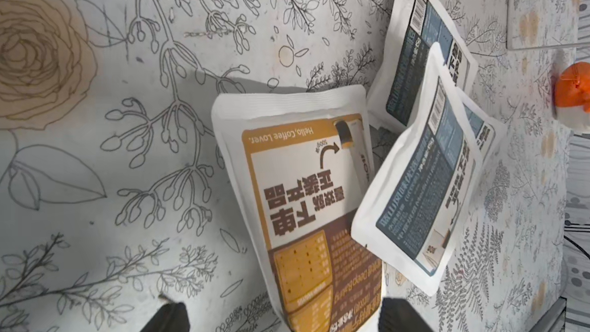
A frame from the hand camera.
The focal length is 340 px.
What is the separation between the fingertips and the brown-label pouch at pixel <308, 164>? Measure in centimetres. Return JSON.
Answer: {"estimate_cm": 5.6}
